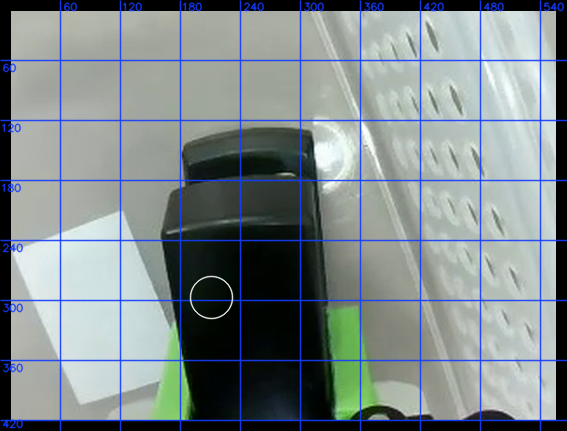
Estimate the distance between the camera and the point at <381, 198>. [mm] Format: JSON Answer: {"value_mm": 173}
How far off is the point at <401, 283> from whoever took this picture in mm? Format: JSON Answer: {"value_mm": 177}
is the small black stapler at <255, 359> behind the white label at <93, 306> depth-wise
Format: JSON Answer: {"value": false}
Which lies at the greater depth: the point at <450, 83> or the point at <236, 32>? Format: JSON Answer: {"value": "point at <236, 32>"}
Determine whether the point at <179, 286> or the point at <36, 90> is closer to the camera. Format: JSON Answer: {"value": "point at <179, 286>"}
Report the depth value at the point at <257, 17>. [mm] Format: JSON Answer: {"value_mm": 163}
